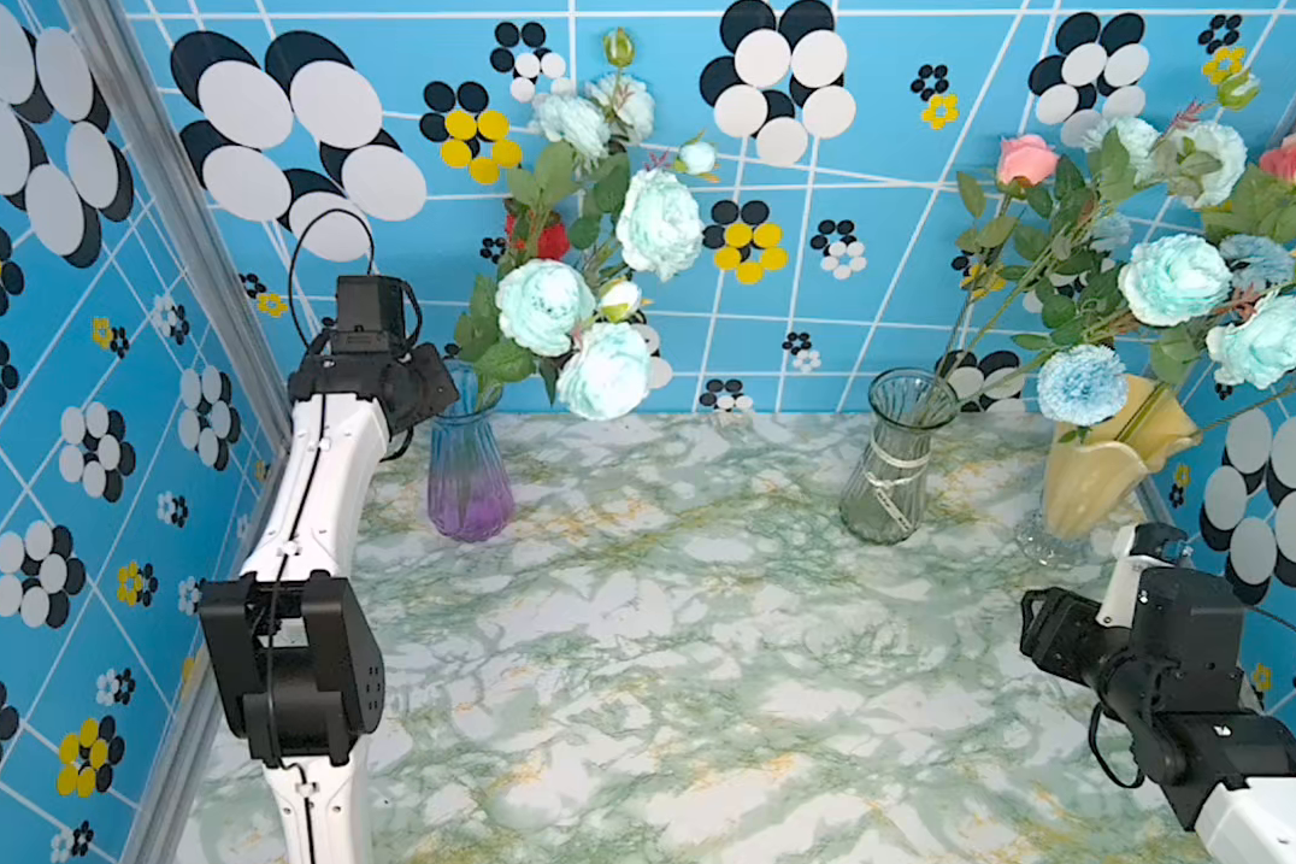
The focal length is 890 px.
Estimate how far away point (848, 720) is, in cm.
95.6
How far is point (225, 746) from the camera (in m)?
0.94
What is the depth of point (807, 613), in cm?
104.1
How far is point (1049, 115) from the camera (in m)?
0.93
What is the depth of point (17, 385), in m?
0.76
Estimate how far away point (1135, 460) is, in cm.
89.6
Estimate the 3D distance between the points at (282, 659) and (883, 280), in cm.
82.5
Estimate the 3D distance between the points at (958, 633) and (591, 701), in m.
0.43
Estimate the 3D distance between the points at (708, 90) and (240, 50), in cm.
46.9
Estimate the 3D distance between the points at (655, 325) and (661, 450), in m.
0.17
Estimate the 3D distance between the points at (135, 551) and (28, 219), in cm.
33.5
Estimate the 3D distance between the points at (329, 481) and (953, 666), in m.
0.71
